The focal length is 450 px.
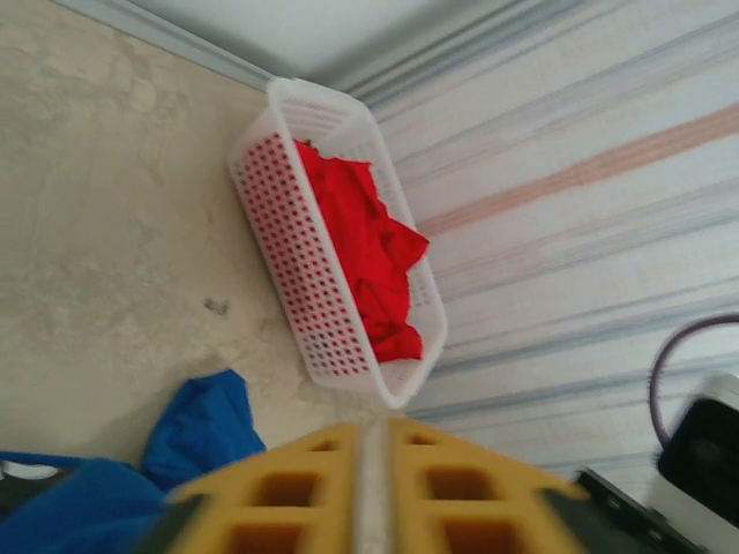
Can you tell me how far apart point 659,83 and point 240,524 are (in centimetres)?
72.1

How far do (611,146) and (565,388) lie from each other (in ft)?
1.16

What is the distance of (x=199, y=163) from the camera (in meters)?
0.45

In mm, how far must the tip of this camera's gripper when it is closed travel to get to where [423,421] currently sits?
709

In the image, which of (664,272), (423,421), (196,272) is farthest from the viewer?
(423,421)

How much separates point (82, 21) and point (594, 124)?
1.995 ft

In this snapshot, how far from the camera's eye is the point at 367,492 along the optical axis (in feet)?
1.74

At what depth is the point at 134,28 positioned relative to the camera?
1.425 ft

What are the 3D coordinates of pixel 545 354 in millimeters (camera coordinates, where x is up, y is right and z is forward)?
(-121, 272, 674)

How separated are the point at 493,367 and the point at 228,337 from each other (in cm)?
44.6

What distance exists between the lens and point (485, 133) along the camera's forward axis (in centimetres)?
68.0

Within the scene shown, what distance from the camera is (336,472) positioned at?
69 millimetres

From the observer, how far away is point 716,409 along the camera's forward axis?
0.503ft

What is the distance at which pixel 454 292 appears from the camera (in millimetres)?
721

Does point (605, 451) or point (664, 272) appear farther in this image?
point (605, 451)

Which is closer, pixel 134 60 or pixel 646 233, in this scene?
pixel 134 60

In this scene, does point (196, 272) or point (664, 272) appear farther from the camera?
point (664, 272)

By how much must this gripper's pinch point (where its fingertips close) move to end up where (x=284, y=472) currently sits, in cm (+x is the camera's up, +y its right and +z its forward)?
(0.3, -1.4, -2.3)

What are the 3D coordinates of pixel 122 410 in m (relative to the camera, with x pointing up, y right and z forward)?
(-0.095, -0.170, 0.313)

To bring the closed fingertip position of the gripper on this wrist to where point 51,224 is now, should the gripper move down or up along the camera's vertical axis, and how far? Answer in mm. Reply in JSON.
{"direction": "up", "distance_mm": 68}

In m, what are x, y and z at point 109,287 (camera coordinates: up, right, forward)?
(-0.010, -0.189, 0.330)

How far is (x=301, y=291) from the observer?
1.530 ft

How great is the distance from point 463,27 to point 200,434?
649mm

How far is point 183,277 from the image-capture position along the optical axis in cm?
39.3

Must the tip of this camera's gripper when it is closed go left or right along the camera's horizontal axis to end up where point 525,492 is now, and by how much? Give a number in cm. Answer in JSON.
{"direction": "right", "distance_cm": 2.2}

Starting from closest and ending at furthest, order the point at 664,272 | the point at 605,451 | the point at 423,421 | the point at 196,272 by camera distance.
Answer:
the point at 196,272 → the point at 664,272 → the point at 605,451 → the point at 423,421

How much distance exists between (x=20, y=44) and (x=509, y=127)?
57.9cm
